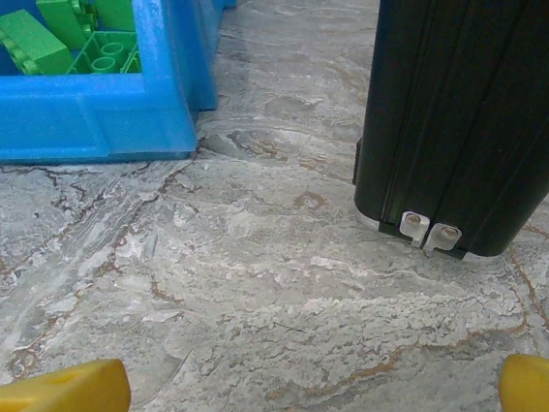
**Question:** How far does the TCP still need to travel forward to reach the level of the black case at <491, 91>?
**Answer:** 3.3 centimetres from the fingertips.

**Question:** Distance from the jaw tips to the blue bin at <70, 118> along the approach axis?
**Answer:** I'd say 9.8 centimetres.

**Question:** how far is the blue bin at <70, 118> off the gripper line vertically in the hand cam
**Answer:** That's 4.8 centimetres up, gripper frame.

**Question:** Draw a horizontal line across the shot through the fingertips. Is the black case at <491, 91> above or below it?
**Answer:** In the shot, the black case at <491, 91> is above the fingertips.

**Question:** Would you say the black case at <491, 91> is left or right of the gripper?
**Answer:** Looks like right.

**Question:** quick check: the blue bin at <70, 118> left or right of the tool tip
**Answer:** For the blue bin at <70, 118>, it's left.

